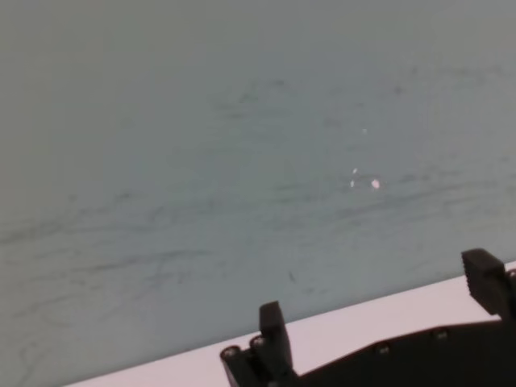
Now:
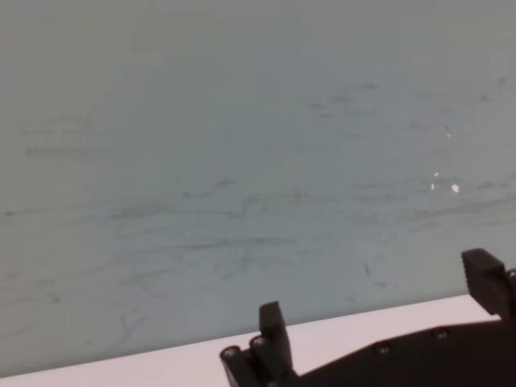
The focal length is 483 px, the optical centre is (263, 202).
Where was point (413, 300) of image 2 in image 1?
[343, 304]
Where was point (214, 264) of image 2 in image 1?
[122, 286]
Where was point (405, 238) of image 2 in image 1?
[328, 240]
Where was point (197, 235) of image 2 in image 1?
[100, 255]
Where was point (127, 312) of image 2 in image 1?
[26, 347]
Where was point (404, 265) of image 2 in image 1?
[330, 268]
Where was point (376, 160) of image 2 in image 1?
[290, 161]
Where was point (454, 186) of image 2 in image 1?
[374, 182]
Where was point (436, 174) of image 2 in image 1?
[355, 170]
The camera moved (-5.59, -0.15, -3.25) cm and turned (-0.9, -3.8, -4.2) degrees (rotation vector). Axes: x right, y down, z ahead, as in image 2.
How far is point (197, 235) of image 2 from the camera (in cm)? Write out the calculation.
Same point in image 1: (100, 255)
Lens distortion: small
Corrected for the turn = (100, 255) rotated by (0.9, 3.8, 4.2) degrees = (132, 236)
Parallax in x = 132 − 197 = -65 px
Pixels from centre = 132 − 263 = -131 px
Depth = (focal length × move right − pixels from centre × move ahead) / parallax = (483 × (-5.59) − (-131) × (-3.25)) / (-65) = (-2699.97 − 425.75) / (-65) = -3125.72 / (-65) = 48.1 cm
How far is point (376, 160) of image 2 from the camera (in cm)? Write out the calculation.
Same point in image 1: (290, 161)
Lens distortion: small
Corrected for the turn = (290, 161) rotated by (0.9, 3.8, 4.2) degrees = (326, 156)
Parallax in x = 326 − 376 = -50 px
Pixels from centre = 326 − 263 = 63 px
Depth = (focal length × move right − pixels from centre × move ahead) / parallax = (483 × (-5.59) − 63 × (-3.25)) / (-50) = (-2699.97 − (-204.75)) / (-50) = -2495.22 / (-50) = 49.9 cm
